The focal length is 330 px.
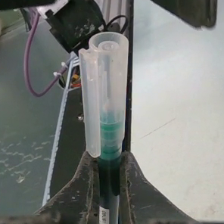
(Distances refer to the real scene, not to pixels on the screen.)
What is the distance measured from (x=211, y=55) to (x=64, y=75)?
0.997ft

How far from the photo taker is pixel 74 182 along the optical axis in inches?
4.14

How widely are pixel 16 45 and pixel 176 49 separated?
497 millimetres

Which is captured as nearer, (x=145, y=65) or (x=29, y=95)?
(x=145, y=65)

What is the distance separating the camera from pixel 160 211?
0.080 meters

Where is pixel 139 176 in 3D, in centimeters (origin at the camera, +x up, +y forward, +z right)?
(-2.2, 10.9, 0.9)

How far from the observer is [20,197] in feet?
1.747

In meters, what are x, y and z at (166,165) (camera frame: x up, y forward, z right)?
(-0.072, 0.437, 0.073)

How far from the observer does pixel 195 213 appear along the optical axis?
1.244ft

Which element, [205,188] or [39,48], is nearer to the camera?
[205,188]

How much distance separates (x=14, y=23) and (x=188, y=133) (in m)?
0.725

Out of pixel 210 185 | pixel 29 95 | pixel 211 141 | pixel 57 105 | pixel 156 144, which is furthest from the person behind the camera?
pixel 29 95

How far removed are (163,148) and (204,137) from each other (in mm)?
57

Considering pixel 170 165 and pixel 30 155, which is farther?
pixel 30 155

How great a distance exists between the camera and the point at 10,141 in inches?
25.13

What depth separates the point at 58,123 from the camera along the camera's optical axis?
23.42 inches

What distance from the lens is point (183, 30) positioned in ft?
1.908

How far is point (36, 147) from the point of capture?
0.586 m

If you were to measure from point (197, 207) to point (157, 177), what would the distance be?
0.069 m

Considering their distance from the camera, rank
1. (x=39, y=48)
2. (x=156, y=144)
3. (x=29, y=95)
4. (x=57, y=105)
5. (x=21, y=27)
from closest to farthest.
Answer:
(x=156, y=144) < (x=57, y=105) < (x=29, y=95) < (x=39, y=48) < (x=21, y=27)

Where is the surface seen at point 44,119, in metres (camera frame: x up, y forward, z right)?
(-0.015, 0.625, -0.130)

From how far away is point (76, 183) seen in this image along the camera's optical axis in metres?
0.102

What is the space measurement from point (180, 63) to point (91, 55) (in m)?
0.463
